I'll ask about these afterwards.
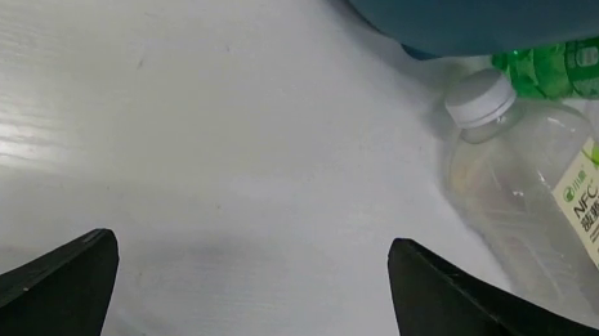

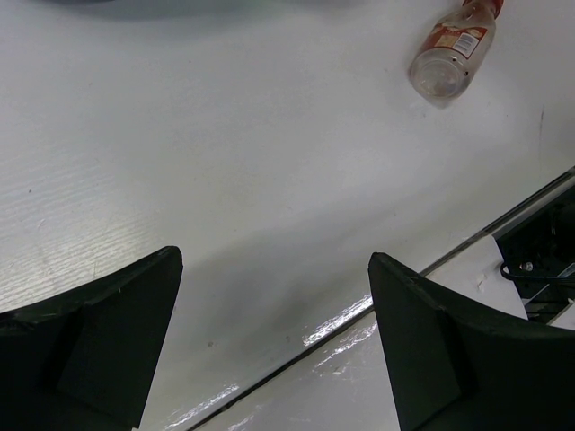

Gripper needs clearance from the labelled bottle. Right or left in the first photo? left
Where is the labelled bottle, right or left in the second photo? right
